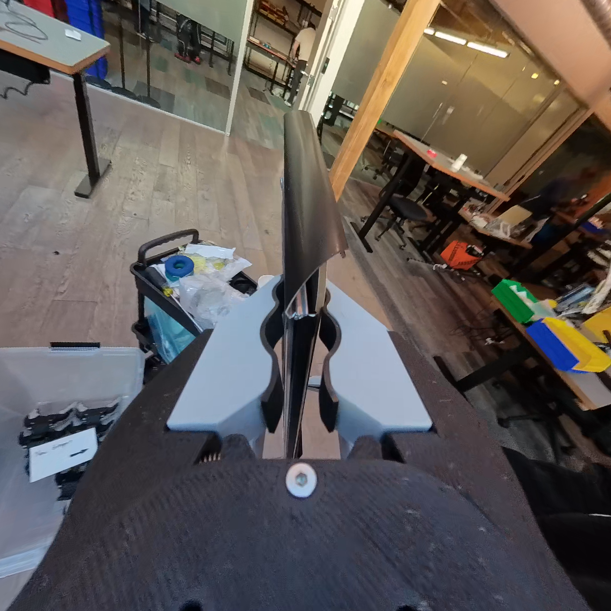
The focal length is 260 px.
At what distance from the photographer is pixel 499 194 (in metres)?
2.587

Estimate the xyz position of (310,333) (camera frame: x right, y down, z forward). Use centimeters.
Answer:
(0.2, 1.2, 10.8)

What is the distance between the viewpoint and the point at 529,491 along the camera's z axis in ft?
1.128

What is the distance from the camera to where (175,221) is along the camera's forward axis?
76.48 inches

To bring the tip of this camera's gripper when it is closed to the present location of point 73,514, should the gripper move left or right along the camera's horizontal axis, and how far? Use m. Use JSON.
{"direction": "left", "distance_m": 0.044}

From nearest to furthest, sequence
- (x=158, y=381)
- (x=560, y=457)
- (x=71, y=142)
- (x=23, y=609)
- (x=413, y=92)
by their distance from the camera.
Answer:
(x=23, y=609), (x=158, y=381), (x=560, y=457), (x=71, y=142), (x=413, y=92)

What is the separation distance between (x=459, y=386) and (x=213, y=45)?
16.259 ft

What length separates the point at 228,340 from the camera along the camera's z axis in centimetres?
9.0

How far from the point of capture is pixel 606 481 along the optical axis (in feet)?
1.077

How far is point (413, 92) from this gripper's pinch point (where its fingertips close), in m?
4.950

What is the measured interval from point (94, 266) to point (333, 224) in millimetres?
1793

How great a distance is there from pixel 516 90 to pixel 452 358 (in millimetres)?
4728

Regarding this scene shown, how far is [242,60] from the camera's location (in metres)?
2.952

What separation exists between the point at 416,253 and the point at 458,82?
8.839ft

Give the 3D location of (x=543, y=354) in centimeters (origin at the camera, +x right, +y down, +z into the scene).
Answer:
(133.0, 27.7, 143.3)

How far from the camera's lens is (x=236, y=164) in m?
3.019

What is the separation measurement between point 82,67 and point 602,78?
7.166m

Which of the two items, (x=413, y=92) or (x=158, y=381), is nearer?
(x=158, y=381)

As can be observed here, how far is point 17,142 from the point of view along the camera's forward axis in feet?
5.970

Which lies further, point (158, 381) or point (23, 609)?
point (158, 381)

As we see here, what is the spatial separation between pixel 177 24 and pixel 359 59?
227.3cm

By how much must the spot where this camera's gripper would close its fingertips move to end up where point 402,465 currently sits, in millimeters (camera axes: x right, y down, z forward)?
(20, 48, -100)

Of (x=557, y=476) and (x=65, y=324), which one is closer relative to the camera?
(x=557, y=476)

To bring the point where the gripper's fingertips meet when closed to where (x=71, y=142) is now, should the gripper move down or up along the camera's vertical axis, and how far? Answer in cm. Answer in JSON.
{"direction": "up", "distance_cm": 129.4}

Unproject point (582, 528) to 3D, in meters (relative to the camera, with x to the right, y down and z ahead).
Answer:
(0.308, 0.247, 0.285)

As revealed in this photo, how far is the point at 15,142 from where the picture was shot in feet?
5.942

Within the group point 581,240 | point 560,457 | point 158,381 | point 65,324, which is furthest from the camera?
point 581,240
